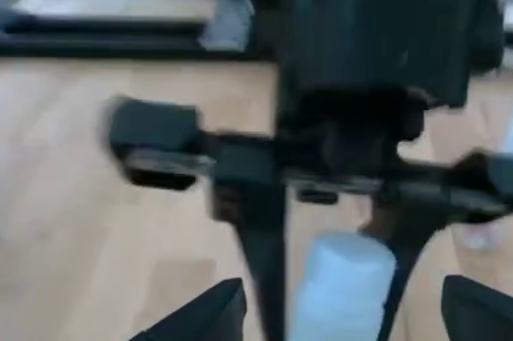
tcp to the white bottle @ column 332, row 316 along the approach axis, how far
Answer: Close to 2.8 centimeters.
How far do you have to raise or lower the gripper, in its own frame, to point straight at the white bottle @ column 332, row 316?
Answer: Move the gripper 2.6 centimeters down.
